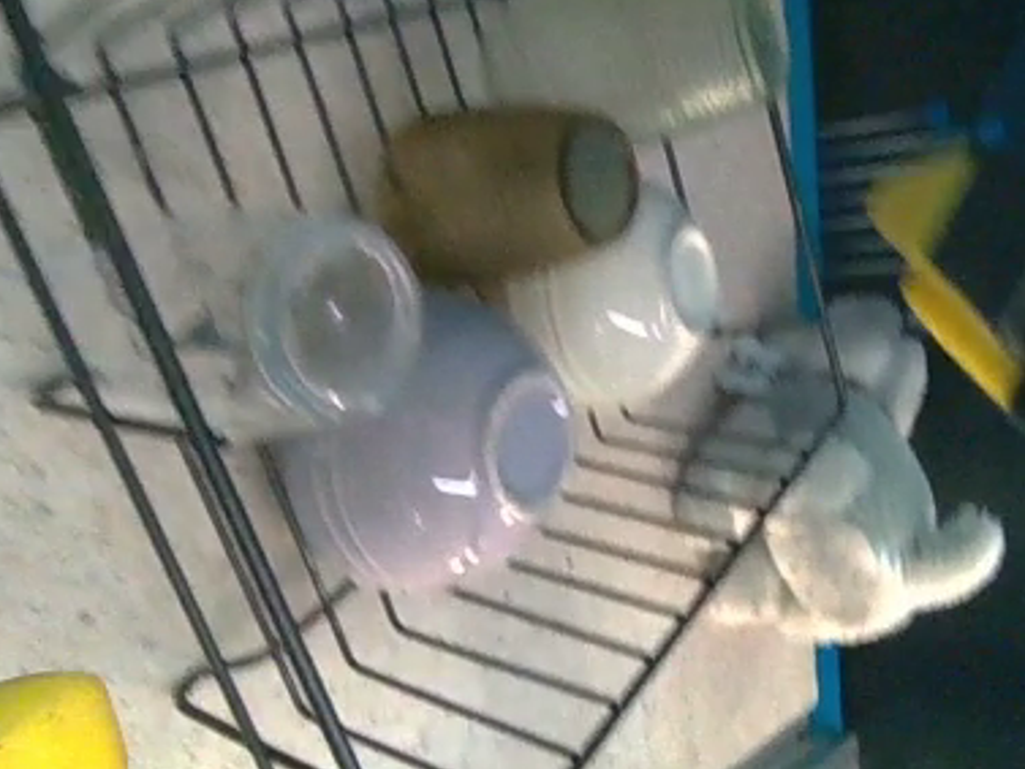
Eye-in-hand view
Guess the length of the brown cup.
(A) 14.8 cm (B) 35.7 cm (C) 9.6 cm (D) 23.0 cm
(C)
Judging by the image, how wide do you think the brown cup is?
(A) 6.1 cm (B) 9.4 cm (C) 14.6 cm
(A)
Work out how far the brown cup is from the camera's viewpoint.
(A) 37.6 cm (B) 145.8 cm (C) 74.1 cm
(A)
